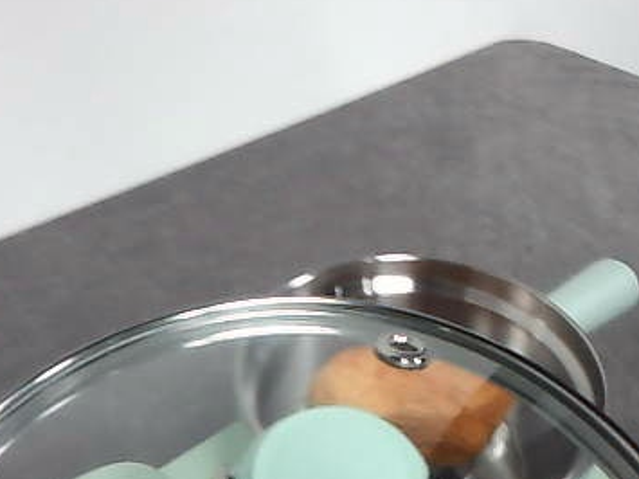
Depth estimate for the spot at pixel (209, 72), please. Roughly is fine. The distance from the camera to the spot at pixel (209, 72) is 72 centimetres.
Check whether the spot at pixel (449, 272) lies at a greater depth than the spot at pixel (292, 301). yes
Looking at this photo, what's the depth of the spot at pixel (377, 175)? Roughly is fine. The spot at pixel (377, 175) sits 74 centimetres from the camera.
Along the viewing direction, how far away is the spot at pixel (609, 263)? Roughly is fine. In this image, the depth of the spot at pixel (609, 263) is roughly 44 centimetres.
